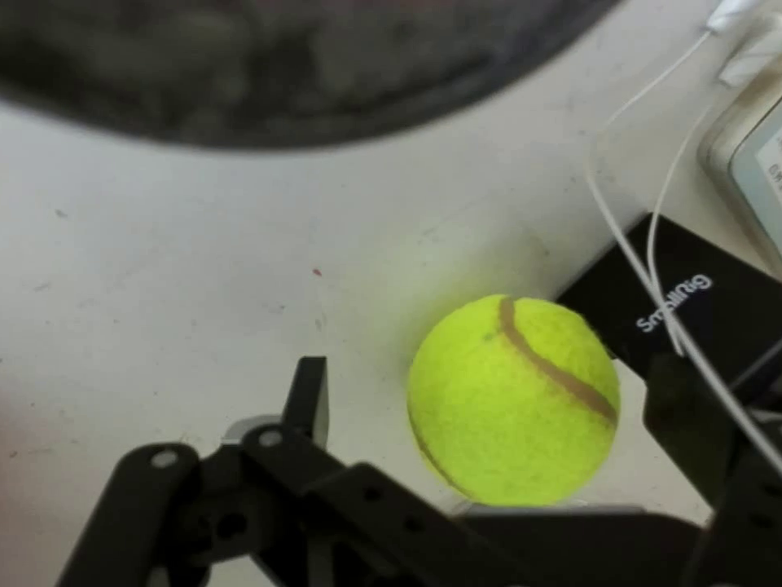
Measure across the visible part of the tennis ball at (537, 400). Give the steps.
Real size ≈ 5.9 cm
Endpoints: (408, 400), (619, 400)
Apparent size = 619 − 408 = 211 px
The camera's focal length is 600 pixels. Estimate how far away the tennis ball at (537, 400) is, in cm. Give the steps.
Distance = focal length × real size / apparent size = 600 × 5.9 / 211 = 16.8 cm
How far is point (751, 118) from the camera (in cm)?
18.9
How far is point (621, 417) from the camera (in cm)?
28.3
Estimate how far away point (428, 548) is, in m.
0.079
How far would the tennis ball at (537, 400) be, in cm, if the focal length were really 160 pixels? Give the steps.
Distance = focal length × real size / apparent size = 160 × 5.9 / 211 = 4.5 cm
